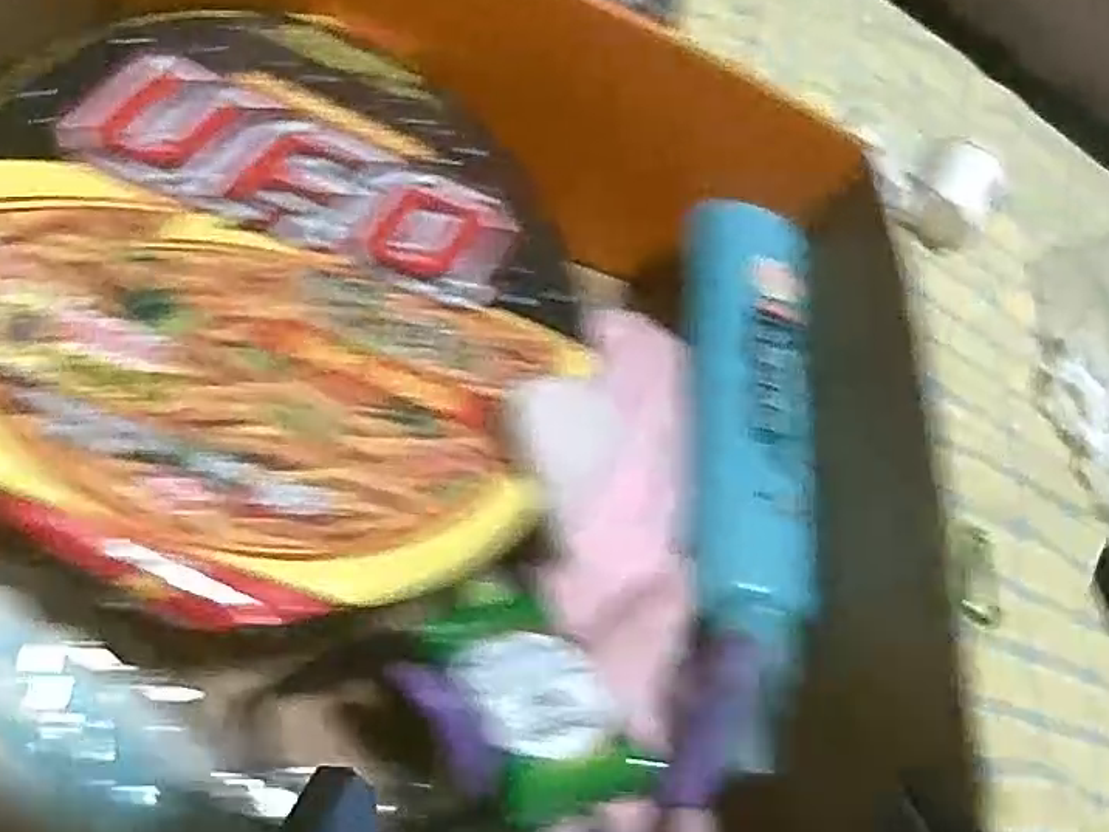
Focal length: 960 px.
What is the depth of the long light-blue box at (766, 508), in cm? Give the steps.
True size: about 3.6 cm
Edges: (685, 505), (817, 511)
Apparent size = sqrt((817 - 685)^2 + (511 - 505)^2) = 132 px
Distance from the camera = focal length * true size / apparent size = 960 * 3.6 / 132 = 26.2 cm
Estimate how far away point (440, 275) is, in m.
0.218
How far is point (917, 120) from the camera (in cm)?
50.9
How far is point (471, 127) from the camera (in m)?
0.241
